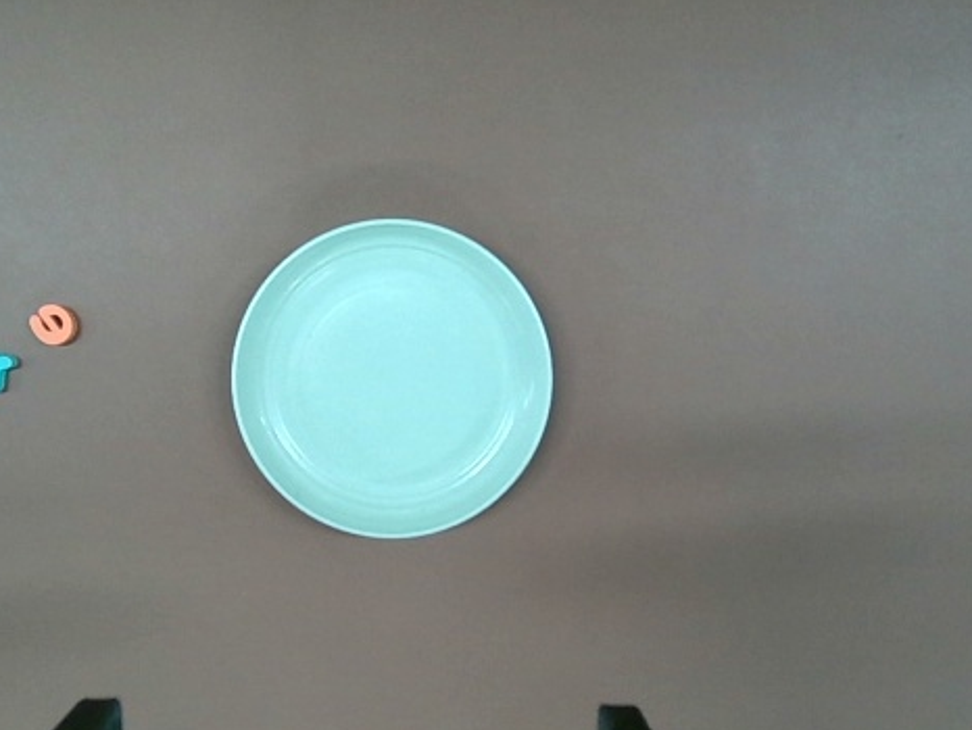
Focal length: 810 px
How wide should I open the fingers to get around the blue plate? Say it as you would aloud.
twenty centimetres

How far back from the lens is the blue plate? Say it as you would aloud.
fifty-two centimetres

